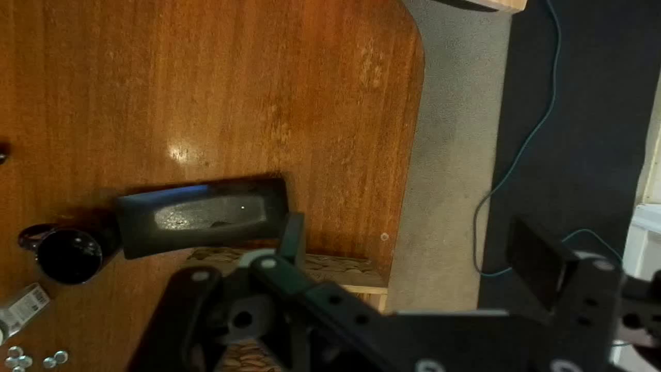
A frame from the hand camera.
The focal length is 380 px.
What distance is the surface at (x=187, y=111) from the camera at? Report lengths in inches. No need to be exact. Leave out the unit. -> 23
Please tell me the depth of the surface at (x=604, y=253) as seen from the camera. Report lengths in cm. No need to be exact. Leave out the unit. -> 167
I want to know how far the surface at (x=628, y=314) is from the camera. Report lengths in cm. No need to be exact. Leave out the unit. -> 11
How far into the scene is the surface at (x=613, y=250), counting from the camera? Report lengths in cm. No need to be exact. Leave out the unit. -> 167
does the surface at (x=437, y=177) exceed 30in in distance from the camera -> Yes
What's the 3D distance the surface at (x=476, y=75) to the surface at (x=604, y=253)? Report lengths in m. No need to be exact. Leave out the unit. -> 1.00
